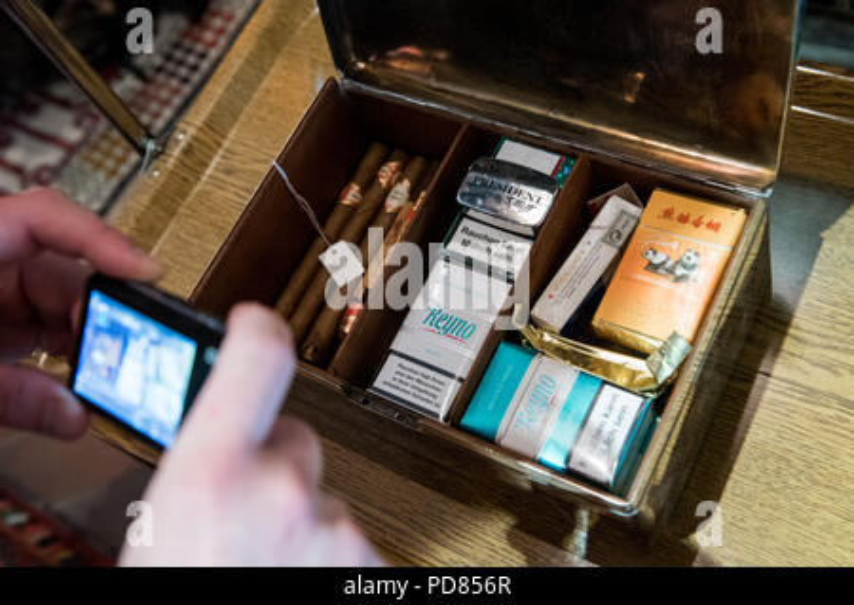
Input: Please report the distance between the lens and the orange box with chinese characters at pixel column 668, row 272.
1) 0.43 m 2) 0.86 m 3) 0.30 m 4) 0.61 m
Output: 4
Input: Tell me how far it is between the gold foil wrapper at pixel column 613, row 361 and the cigar at pixel column 384, row 222.
1) 0.08 m 2) 0.35 m 3) 0.17 m
Output: 3
Input: Work out how far the gold foil wrapper at pixel column 613, row 361 is from the camera's viewpoint.
1) 0.32 m 2) 0.17 m 3) 0.09 m 4) 0.60 m
Output: 4
Input: Tell me the distance from the viewpoint to the cigar at pixel column 384, row 222.
1) 0.69 m 2) 1.34 m
Output: 1
Input: What's the distance to the spot at column 407, row 69 from the camera position?
1) 0.36 m 2) 0.68 m 3) 0.10 m 4) 0.19 m
Output: 2
Input: please estimate depth for the spot at column 718, row 446
1) 1.85 m 2) 0.38 m 3) 1.09 m 4) 0.64 m
Output: 4
Input: Work out how far the spot at column 173, row 194 is from the camera's viewpoint.
1) 1.07 m 2) 2.12 m 3) 1.51 m 4) 0.77 m
Output: 4
Input: Give the 3D distance separating the spot at column 407, row 69 and the orange box with chinese characters at pixel column 668, row 272.
1) 0.10 m 2) 0.42 m 3) 0.20 m 4) 0.05 m
Output: 3
